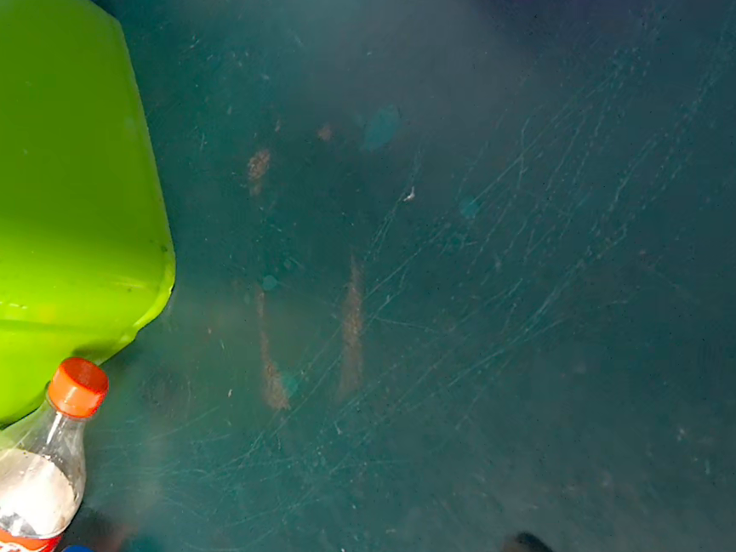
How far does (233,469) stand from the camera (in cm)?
27.4

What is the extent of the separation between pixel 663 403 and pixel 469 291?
65 millimetres

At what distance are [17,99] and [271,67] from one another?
0.434ft

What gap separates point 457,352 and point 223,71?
195 millimetres

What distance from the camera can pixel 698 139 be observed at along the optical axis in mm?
209

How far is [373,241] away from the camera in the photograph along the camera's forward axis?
256 mm

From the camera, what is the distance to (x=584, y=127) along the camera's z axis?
22.5cm

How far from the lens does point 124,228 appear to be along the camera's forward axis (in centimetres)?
28.2

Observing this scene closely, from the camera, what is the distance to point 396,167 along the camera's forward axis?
25.6 cm

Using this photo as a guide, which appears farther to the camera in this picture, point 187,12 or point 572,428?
point 187,12

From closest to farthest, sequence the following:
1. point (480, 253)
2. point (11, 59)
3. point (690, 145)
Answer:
point (690, 145)
point (480, 253)
point (11, 59)

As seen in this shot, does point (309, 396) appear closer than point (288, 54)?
Yes

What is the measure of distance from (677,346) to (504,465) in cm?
6.3

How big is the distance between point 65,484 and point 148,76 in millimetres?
240

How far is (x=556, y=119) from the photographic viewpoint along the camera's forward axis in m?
0.23

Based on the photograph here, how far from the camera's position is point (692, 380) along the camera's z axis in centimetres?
20.2

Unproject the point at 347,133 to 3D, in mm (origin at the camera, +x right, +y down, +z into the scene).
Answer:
(-11, -62, 269)

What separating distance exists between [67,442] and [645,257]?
0.28 m

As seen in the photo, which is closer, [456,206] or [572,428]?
[572,428]

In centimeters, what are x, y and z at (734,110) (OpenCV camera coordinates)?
(10.5, -4.7, 20.7)

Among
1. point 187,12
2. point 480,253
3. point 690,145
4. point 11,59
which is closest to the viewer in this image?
point 690,145

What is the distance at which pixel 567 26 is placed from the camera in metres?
0.23

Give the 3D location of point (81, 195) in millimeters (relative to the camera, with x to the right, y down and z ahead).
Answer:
(-144, -39, 264)
